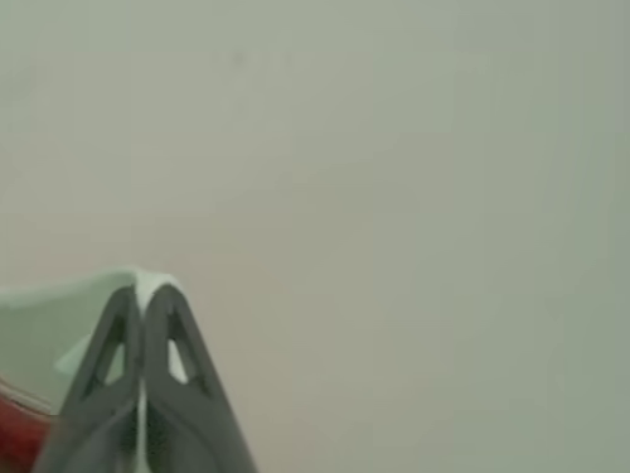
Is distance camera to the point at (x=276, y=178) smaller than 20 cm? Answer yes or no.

No.

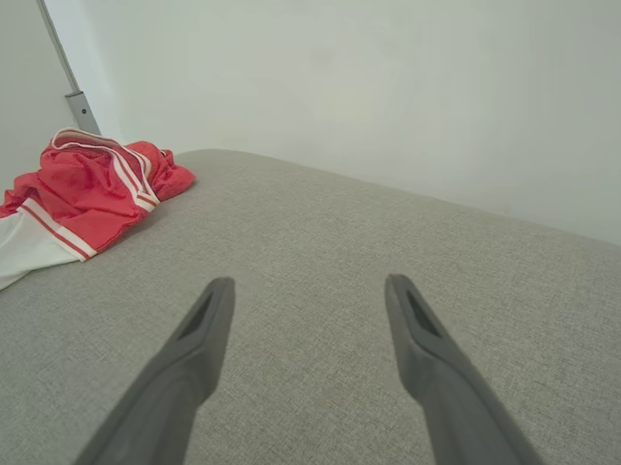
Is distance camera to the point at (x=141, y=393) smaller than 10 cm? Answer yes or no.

Yes.

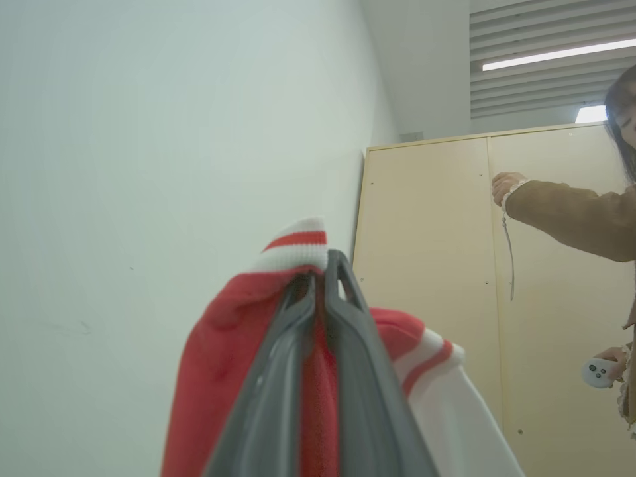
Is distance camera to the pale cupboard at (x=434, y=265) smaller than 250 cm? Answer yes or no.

Yes.

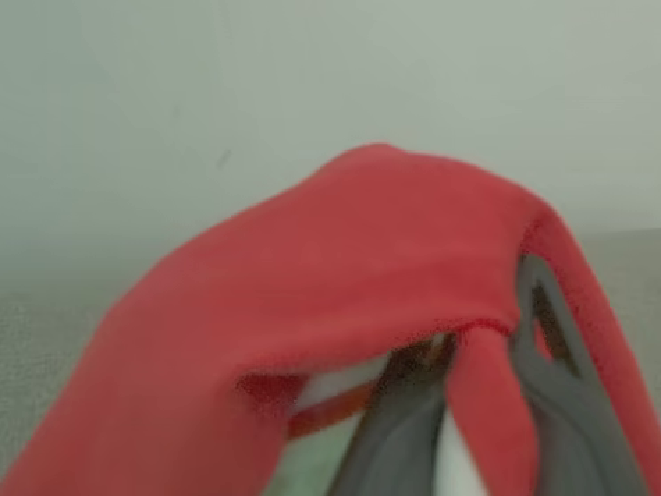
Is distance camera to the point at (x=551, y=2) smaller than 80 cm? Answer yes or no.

Yes.

